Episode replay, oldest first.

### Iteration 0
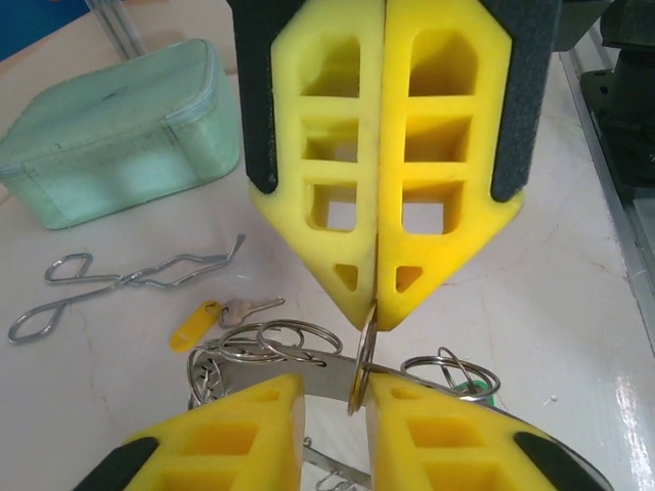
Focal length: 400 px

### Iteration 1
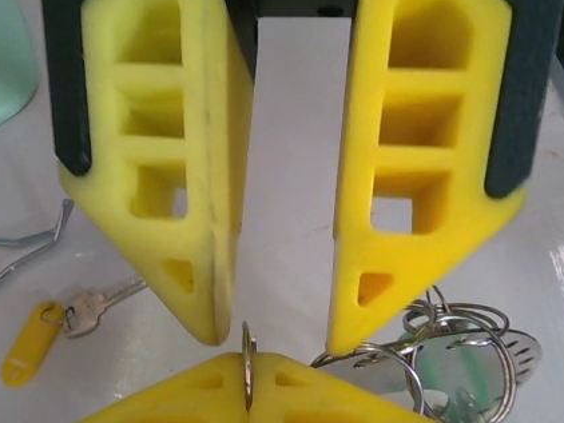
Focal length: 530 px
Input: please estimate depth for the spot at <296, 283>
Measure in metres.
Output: 0.274 m
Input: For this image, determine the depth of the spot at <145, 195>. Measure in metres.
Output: 0.087 m
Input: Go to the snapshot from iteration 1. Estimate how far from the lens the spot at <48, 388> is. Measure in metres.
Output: 0.268 m
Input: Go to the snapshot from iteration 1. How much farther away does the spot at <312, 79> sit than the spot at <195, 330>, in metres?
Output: 0.266 m
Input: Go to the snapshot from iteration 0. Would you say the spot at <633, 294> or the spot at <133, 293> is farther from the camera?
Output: the spot at <133, 293>
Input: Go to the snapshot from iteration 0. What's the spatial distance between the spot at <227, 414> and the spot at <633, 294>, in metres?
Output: 0.281 m
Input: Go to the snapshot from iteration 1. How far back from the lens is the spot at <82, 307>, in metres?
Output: 0.289 m
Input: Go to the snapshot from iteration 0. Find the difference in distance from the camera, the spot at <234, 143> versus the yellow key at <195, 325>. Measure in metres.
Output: 0.157 m
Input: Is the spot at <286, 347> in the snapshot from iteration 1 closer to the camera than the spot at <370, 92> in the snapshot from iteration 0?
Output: no
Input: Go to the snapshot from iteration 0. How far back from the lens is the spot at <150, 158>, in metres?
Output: 0.426 m
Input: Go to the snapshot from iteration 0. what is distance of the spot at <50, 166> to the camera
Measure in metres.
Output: 0.412 m
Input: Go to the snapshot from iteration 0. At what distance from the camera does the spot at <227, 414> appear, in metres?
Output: 0.072 m
